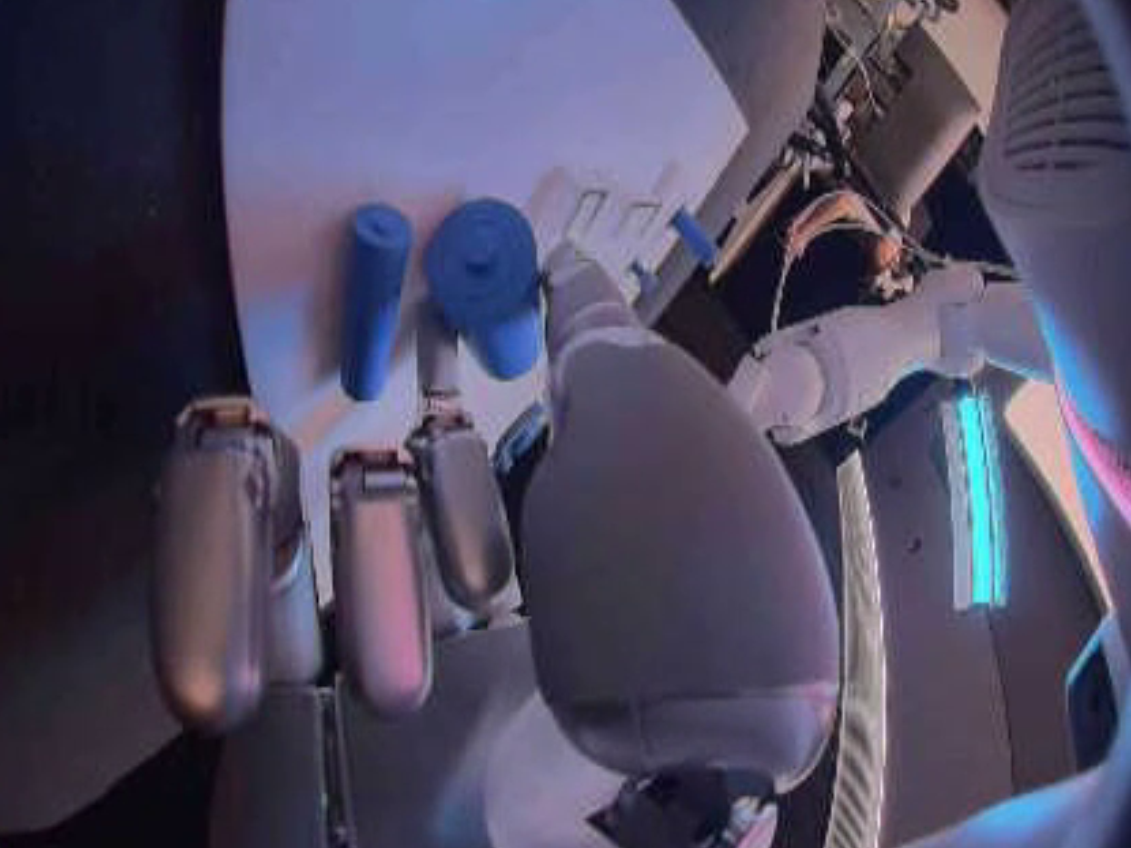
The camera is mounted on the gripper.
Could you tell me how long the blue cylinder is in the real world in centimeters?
Roughly 5 cm
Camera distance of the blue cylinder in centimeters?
Roughly 8 cm
